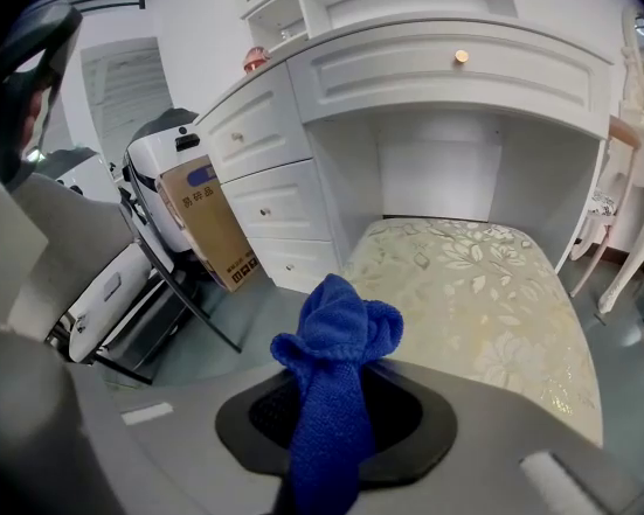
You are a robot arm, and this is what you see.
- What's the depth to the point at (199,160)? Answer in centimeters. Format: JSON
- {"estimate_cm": 67}
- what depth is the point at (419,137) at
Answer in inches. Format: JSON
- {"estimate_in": 25}
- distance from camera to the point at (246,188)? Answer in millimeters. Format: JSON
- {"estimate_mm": 512}
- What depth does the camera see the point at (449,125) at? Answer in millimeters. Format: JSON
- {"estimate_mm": 546}
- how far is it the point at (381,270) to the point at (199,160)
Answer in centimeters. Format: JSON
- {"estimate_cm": 92}
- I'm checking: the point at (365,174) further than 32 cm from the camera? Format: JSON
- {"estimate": true}
